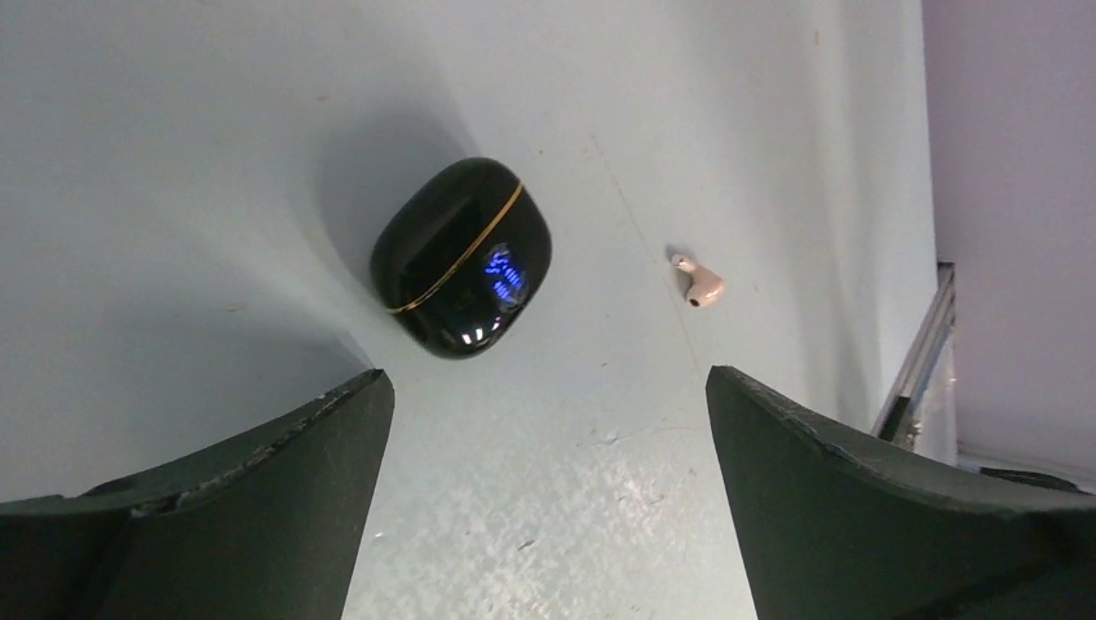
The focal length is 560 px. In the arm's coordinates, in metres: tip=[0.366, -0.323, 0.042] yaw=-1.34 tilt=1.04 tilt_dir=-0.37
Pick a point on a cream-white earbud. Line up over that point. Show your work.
Cream-white earbud: at (710, 284)
Where the gripper would land: (471, 365)
Gap right in the image ≈ 0.125 m
Gap up in the image ≈ 0.023 m
Image right, in the arm's axes = (cos(yaw), sin(yaw)) = (cos(-1.34), sin(-1.34)) = (0.229, -0.973)
Image up, in the arm's axes = (-sin(yaw), cos(yaw)) = (0.973, 0.229)
Move = gap right · image right + gap up · image up = 0.125 · (0.229, -0.973) + 0.023 · (0.973, 0.229) = (0.051, -0.116) m
Target = tip + move = (0.366, -0.323) + (0.051, -0.116) = (0.417, -0.439) m
Length of the move = √(0.051² + (-0.116)²) = 0.127 m
Lined up to begin with (within 0.02 m)? 0.127 ≥ 0.02, so no
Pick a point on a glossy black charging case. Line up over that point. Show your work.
Glossy black charging case: at (462, 252)
Where the gripper would land: (471, 365)
Gap right in the image ≈ -0.020 m
Gap up in the image ≈ 0.034 m
Image right, in the arm's axes = (cos(yaw), sin(yaw)) = (cos(-1.34), sin(-1.34)) = (0.229, -0.973)
Image up, in the arm's axes = (-sin(yaw), cos(yaw)) = (0.973, 0.229)
Move = gap right · image right + gap up · image up = -0.020 · (0.229, -0.973) + 0.034 · (0.973, 0.229) = (0.029, 0.027) m
Target = tip + move = (0.366, -0.323) + (0.029, 0.027) = (0.395, -0.296) m
Length of the move = √(0.029² + 0.027²) = 0.040 m
Lined up to begin with (within 0.02 m)? 0.040 ≥ 0.02, so no
